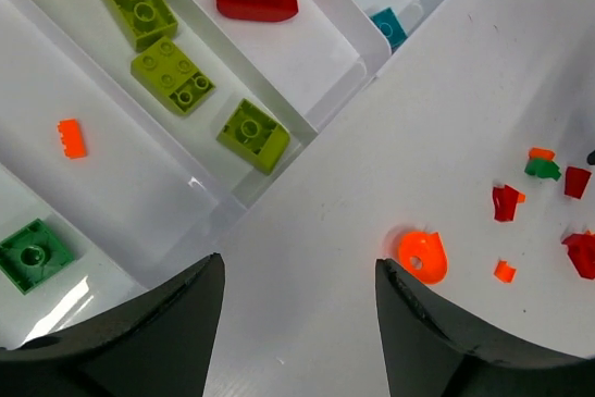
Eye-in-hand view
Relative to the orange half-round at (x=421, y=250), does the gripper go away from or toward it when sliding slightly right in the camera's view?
Toward
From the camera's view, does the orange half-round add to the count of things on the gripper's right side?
Yes
